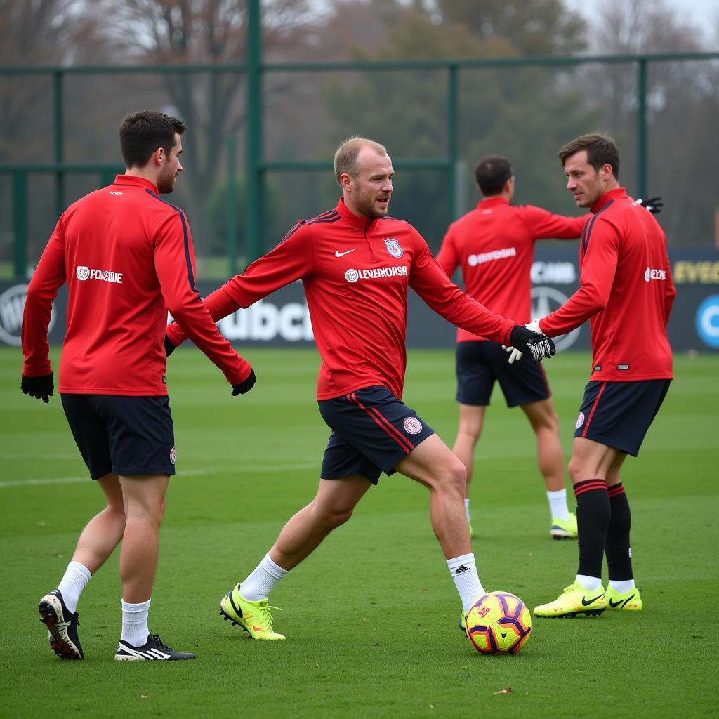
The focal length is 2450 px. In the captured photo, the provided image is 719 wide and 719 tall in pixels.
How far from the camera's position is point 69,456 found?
23.1 metres

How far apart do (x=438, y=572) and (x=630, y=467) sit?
25.4 feet

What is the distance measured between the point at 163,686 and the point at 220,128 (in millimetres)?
53970

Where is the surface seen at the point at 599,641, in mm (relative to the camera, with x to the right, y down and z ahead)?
(1064, 1251, 10883)

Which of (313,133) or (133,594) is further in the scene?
(313,133)

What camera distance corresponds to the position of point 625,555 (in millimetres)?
12242

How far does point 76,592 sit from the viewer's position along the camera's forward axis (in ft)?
34.1

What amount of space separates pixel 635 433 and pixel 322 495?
1731mm

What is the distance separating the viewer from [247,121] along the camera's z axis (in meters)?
50.5

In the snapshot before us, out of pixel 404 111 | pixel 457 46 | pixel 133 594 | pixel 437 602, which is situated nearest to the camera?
pixel 133 594

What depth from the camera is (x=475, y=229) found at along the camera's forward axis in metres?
17.0

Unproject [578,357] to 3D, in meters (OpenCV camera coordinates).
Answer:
(3.93, -0.04, 44.03)

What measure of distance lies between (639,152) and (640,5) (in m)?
24.3

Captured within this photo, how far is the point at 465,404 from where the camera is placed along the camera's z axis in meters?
16.8

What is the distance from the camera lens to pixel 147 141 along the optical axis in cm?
1036

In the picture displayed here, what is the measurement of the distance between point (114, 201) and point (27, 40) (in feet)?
221

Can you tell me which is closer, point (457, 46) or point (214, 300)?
point (214, 300)

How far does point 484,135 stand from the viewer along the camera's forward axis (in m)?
52.0

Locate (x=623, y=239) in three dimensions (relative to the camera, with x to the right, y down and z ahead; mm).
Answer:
(1272, -578, 11836)

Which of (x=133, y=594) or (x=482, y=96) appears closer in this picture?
(x=133, y=594)

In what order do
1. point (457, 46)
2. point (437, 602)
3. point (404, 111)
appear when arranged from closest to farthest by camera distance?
1. point (437, 602)
2. point (404, 111)
3. point (457, 46)

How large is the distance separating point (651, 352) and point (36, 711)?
13.8 ft

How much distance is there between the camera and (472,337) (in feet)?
54.6
